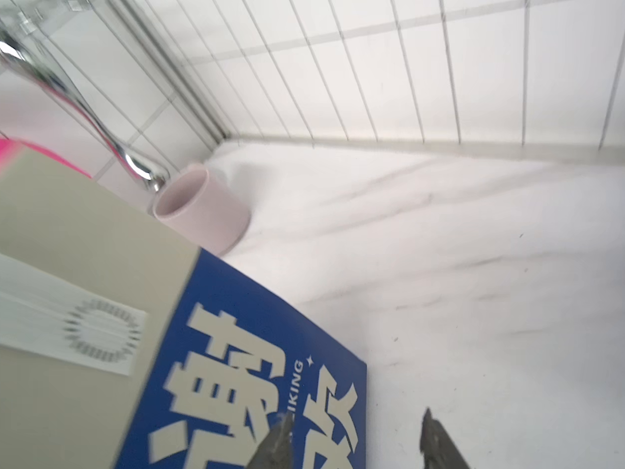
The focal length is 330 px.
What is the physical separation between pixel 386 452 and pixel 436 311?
0.120m

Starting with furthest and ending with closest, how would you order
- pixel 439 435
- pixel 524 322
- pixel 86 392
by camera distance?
1. pixel 524 322
2. pixel 86 392
3. pixel 439 435

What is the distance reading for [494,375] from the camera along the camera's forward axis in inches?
9.73

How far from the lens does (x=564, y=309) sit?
0.248 metres

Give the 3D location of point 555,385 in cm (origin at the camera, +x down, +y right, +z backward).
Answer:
(10.5, 18.2, -22.3)

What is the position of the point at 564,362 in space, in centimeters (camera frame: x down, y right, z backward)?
(9.1, 19.3, -22.8)

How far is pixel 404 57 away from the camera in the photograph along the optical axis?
0.389 m

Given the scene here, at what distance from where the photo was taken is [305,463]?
0.193 m

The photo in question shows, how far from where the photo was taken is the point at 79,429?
12.4 cm

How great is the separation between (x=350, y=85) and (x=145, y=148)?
40.8cm

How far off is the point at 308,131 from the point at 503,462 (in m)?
0.515

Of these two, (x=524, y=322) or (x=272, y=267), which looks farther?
(x=272, y=267)

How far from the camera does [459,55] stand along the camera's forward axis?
0.349 meters

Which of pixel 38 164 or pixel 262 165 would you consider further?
pixel 262 165

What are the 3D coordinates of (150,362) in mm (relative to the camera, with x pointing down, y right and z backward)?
(50, -66, -146)

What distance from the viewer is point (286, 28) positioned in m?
0.462

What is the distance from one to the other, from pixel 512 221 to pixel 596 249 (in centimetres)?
7.4

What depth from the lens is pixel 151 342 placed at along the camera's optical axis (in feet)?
0.490

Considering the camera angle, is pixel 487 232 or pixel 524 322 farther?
pixel 487 232

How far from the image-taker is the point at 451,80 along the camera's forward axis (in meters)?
0.374

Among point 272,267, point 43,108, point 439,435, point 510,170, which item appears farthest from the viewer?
point 43,108

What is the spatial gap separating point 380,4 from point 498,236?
261mm

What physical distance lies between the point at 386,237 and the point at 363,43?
8.74 inches
